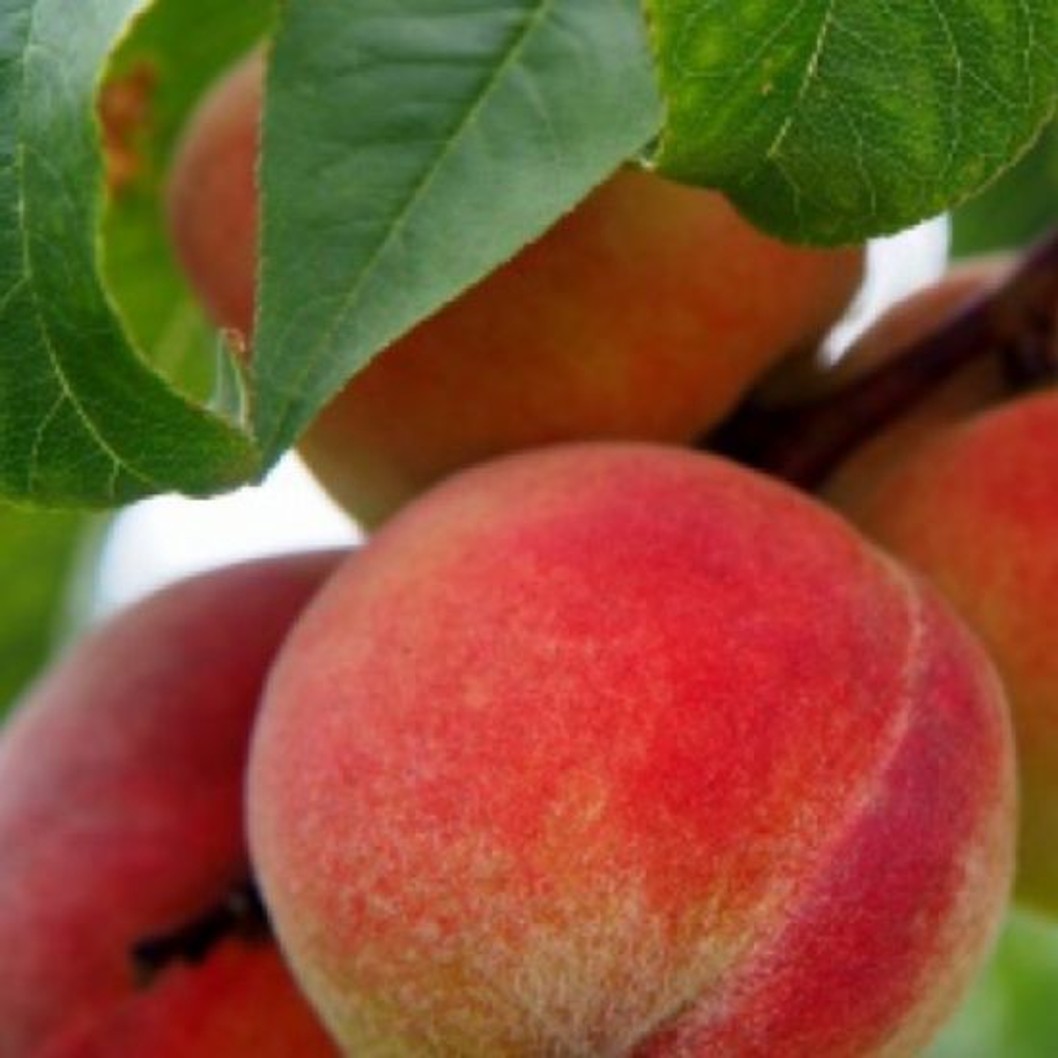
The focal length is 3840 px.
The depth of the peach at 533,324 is 41 centimeters.
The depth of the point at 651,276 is 41 centimeters.
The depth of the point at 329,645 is 38 centimeters.
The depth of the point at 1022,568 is 40 centimeters.
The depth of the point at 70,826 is 41 centimeters.
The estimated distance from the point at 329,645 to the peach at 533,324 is 5 centimeters.
